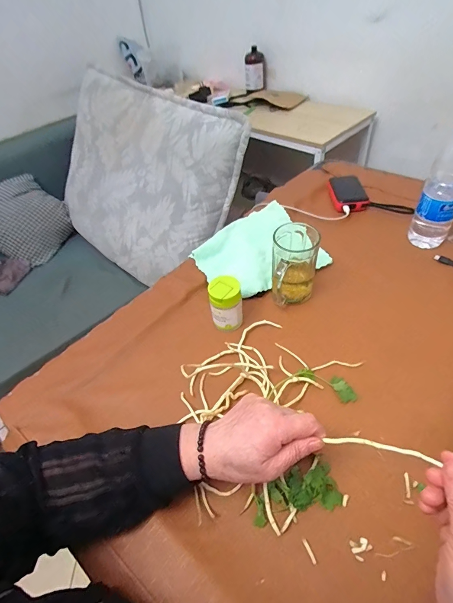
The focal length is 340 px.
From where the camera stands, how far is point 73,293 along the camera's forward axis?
129.6cm

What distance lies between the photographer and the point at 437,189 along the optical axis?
0.579 m

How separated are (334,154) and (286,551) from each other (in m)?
1.127

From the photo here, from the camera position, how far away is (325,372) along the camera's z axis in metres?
0.477

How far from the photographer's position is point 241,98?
125.4cm

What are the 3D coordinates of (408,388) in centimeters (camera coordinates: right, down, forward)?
(25.4, 12.2, 46.8)

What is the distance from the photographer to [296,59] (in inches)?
49.30

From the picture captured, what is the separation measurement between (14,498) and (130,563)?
0.437 feet

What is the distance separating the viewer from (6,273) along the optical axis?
49.87 inches

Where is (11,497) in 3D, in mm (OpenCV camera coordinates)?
(-192, 175, 299)

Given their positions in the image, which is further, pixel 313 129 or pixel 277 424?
pixel 313 129

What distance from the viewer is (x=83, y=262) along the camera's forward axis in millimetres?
1312

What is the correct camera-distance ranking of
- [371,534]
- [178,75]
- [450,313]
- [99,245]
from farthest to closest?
[178,75]
[99,245]
[450,313]
[371,534]

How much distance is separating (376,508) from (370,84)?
4.032ft

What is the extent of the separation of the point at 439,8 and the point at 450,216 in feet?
2.583

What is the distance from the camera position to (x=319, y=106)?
1141 millimetres

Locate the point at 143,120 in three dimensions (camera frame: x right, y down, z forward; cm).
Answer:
(-28.0, -61.0, 112.9)

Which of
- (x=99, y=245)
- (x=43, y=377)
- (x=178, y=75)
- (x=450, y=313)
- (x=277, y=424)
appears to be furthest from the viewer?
(x=178, y=75)

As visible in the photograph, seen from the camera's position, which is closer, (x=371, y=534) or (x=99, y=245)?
(x=371, y=534)

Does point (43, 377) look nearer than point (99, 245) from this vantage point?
Yes

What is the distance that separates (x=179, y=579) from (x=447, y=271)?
24.17 inches

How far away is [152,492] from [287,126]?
1.104m

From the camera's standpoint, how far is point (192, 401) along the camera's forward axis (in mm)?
462
